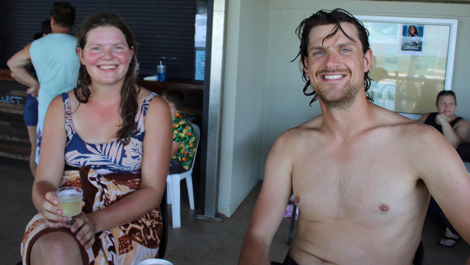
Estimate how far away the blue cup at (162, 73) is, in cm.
488.7
